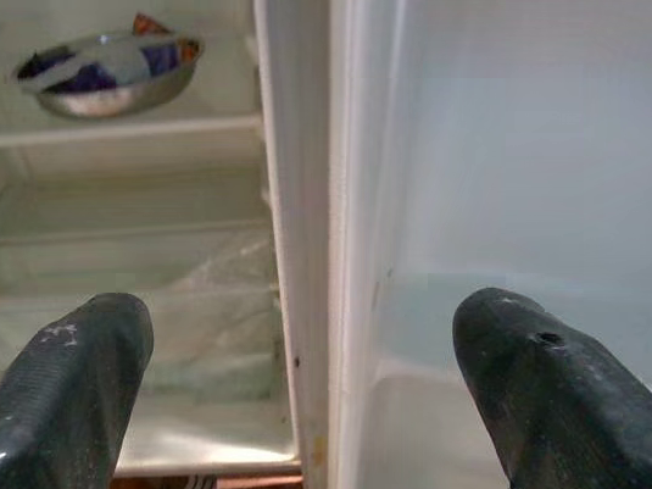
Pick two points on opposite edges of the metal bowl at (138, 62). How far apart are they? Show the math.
Real size ≈ 14.5 cm
Opposite edges: (37, 101), (199, 40)
Size in pixels = √((199 − 37)² + (101 − 40)²) = 173 px
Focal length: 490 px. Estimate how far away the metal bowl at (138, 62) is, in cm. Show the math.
Distance = focal length × real size ÷ size in pixels = 490 × 14.5 ÷ 173 = 41.1 cm
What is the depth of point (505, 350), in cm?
8.3
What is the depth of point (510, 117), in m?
0.202
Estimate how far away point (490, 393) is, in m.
0.088
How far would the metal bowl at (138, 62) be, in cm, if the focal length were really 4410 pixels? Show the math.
Distance = focal length × real size ÷ size in pixels = 4410 × 14.5 ÷ 173 = 369.6 cm
